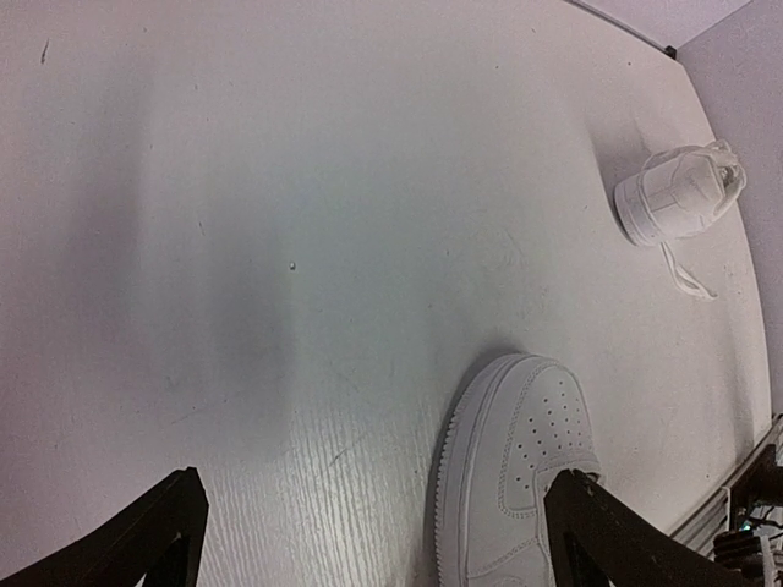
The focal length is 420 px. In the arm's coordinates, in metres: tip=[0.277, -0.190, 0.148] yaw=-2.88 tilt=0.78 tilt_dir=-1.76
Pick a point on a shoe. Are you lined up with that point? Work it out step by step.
Shoe: at (520, 422)
Where the gripper would land if lowered vertically: (281, 431)
Error right in the image ~ 0.136 m
Error up in the image ~ 0.002 m
Image right, in the arm's axes = (cos(yaw), sin(yaw)) = (cos(-2.88), sin(-2.88)) = (-0.966, -0.259)
Image up, in the arm's axes = (-sin(yaw), cos(yaw)) = (0.259, -0.966)
Move = error right * image right + error up * image up = 0.136 * (-0.966, -0.259) + 0.002 * (0.259, -0.966) = (-0.131, -0.037) m
New position = tip + move = (0.277, -0.190) + (-0.131, -0.037) = (0.146, -0.227) m
Length of the move = sqrt((-0.131)**2 + (-0.037)**2) = 0.136 m
Lined up (within 0.02 m)? 0.136 >= 0.02, so no
